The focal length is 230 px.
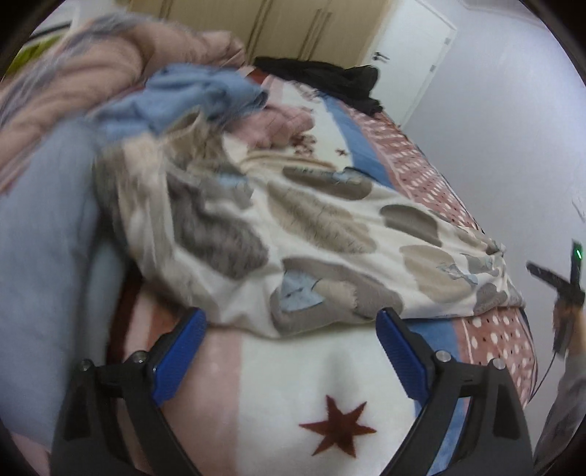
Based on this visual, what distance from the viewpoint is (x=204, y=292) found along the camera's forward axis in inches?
4.99

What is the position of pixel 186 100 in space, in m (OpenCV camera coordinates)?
(-0.103, -0.144, 0.169)

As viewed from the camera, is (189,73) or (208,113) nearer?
(208,113)

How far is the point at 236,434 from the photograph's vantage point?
0.094 metres

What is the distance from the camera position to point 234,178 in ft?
0.644

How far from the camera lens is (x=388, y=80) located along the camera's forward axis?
6.317 ft

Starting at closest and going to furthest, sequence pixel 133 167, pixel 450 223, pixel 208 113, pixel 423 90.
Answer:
pixel 133 167, pixel 208 113, pixel 450 223, pixel 423 90

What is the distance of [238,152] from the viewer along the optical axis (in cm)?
23.3

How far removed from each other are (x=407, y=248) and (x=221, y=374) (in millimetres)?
217

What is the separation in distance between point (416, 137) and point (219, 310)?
2.896m

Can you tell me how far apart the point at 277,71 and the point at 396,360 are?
1085mm

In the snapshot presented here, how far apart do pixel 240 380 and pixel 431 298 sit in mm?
178

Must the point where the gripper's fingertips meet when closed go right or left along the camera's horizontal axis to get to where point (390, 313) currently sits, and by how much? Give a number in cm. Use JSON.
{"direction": "right", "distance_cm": 4.9}

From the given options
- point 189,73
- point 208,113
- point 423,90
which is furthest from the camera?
point 423,90

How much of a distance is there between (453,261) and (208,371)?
292mm

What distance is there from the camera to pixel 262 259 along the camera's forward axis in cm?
14.3

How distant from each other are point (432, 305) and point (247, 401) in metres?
0.176

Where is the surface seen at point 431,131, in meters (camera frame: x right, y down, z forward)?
(1.575, -1.291, 1.921)

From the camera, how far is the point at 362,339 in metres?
0.160

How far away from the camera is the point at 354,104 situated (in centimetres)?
70.3

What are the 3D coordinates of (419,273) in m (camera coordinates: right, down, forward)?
(0.126, 0.026, 0.195)

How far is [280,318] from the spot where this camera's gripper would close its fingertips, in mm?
13

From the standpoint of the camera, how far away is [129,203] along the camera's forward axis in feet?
0.329

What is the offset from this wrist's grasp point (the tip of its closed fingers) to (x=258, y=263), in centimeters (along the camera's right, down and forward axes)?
(-2.1, -2.4, 1.1)

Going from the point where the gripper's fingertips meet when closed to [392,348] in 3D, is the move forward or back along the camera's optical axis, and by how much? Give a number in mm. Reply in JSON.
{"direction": "back", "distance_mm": 42}

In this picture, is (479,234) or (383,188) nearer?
(383,188)

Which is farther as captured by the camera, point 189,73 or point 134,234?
point 189,73
